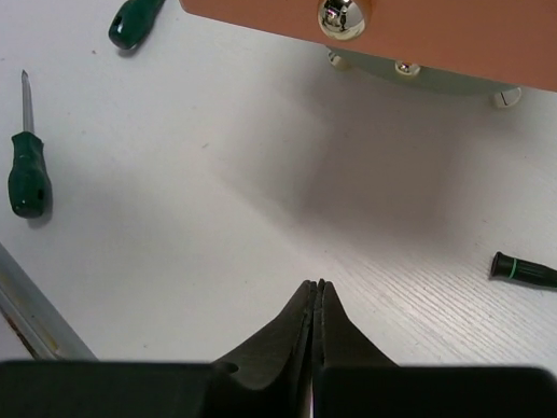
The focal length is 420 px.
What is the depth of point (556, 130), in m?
0.357
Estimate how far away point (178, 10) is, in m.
0.471
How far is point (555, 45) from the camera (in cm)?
16.3
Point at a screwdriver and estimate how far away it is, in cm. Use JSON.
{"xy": [509, 267], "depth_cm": 31.8}
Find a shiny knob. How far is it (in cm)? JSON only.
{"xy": [343, 5], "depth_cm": 16.9}
